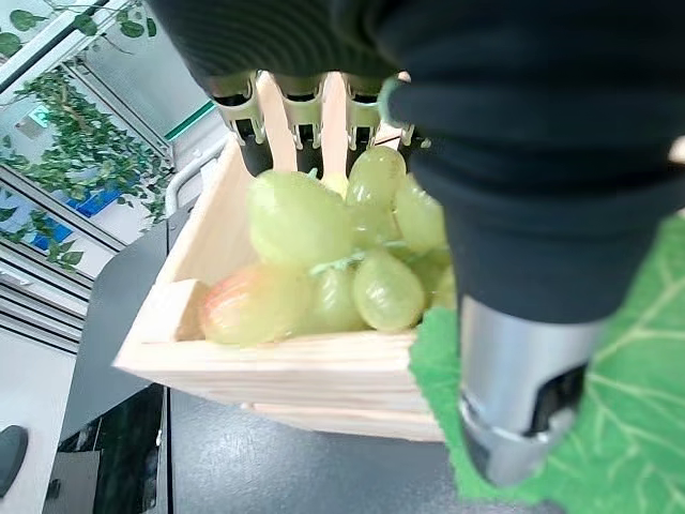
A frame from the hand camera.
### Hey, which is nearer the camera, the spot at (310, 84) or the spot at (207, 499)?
The spot at (310, 84).

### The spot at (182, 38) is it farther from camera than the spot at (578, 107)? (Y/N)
Y.

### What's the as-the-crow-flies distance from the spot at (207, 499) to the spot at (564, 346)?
28.1 cm.

